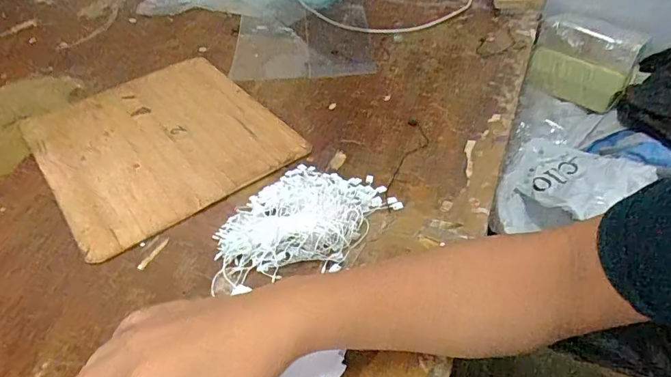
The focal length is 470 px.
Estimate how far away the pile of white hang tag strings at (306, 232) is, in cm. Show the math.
Endpoints: (214, 296), (339, 174)
Real size ≈ 16.1 cm
Size in pixels = √((339 − 214)² + (296 − 174)²) = 175 px
Depth = focal length × real size / size in pixels = 470 × 16.1 / 175 = 43.2 cm
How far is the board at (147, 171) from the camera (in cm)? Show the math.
Endpoints: (72, 237), (291, 127)
Real size ≈ 28.9 cm
Size in pixels = √((291 − 72)² + (237 − 127)²) = 245 px
Depth = focal length × real size / size in pixels = 470 × 28.9 / 245 = 55.4 cm
